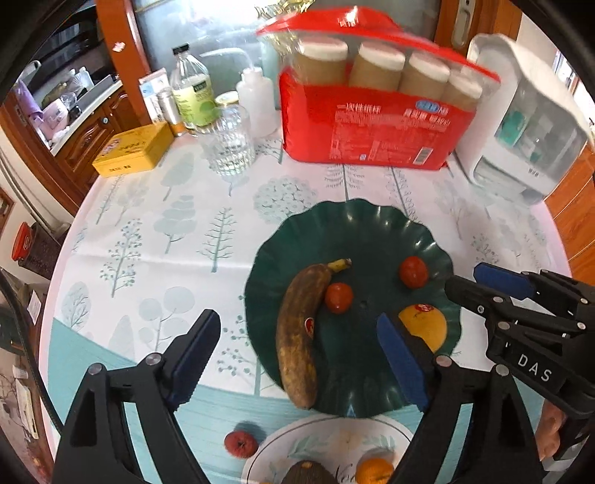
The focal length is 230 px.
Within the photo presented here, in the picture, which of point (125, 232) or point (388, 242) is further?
point (125, 232)

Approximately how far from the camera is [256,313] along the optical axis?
0.216 m

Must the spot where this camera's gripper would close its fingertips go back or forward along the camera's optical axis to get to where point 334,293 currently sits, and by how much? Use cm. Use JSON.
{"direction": "forward", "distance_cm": 8.7}

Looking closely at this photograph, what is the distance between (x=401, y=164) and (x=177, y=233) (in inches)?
14.13

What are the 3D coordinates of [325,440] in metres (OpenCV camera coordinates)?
(0.031, 0.194, 0.176)

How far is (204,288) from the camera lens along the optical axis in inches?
9.94

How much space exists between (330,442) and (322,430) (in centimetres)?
1.9

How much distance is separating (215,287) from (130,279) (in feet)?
0.448

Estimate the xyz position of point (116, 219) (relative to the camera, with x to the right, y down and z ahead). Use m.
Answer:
(-0.313, -0.057, 0.305)

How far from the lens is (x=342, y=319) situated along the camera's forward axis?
0.228 meters

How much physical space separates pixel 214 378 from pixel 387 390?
181 mm

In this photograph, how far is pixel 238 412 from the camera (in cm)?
19.0

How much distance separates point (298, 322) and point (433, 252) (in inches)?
7.21

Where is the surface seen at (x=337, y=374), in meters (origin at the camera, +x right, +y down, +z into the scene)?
(0.041, 0.121, 0.201)

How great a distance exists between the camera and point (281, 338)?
190mm

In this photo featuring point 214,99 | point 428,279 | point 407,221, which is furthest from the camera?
point 214,99

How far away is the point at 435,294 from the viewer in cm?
22.9

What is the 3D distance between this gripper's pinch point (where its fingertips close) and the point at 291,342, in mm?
68

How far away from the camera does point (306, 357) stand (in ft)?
0.586

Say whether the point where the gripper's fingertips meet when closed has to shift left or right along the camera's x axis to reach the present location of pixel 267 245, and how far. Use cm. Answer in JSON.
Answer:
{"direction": "left", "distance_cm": 3.1}

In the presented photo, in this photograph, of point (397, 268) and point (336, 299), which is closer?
point (336, 299)

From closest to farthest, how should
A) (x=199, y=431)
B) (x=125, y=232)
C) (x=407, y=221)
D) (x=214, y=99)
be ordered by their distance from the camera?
(x=199, y=431) → (x=407, y=221) → (x=125, y=232) → (x=214, y=99)

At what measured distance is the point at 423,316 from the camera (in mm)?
183

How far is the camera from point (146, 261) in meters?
0.268

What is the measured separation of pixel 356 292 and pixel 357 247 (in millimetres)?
55

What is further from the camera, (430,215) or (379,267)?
(430,215)

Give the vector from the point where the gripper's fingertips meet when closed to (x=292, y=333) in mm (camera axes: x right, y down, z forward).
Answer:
(-3, 35, 58)
